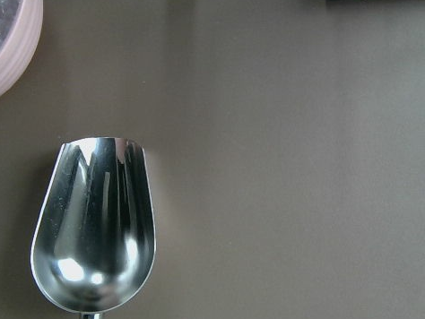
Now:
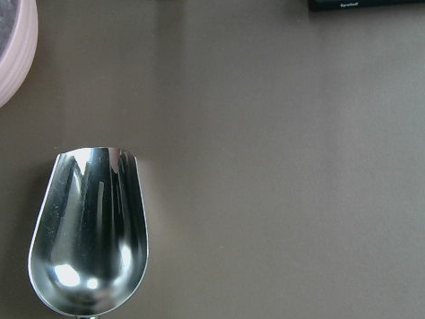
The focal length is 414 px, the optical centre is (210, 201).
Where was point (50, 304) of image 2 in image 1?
[53, 299]
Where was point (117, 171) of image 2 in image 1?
[123, 162]
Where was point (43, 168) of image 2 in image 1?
[46, 158]
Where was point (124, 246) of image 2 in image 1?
[130, 240]
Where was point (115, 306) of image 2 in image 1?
[120, 302]
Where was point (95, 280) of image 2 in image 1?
[100, 275]
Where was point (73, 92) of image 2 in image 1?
[78, 79]
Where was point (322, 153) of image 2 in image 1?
[336, 148]
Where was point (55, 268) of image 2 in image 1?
[58, 262]
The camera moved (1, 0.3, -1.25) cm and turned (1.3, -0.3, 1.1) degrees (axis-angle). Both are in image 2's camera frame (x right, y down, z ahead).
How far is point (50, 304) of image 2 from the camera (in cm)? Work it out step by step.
Same point in image 1: (53, 299)
Lens distortion: small
Without the rotation = (53, 299) rotated by (-1.3, 0.3, -1.1) degrees = (57, 312)
Disparity in y = 312 - 304 = 8 px, too small to triangulate
Depth by eye ≈ 32.7 cm
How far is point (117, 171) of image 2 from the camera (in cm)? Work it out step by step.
Same point in image 1: (123, 162)
Lens distortion: small
Without the rotation = (123, 162) rotated by (-1.3, 0.3, -1.1) degrees = (125, 173)
Disparity in x = 125 - 117 = 8 px, too small to triangulate
Depth by eye ≈ 36.7 cm
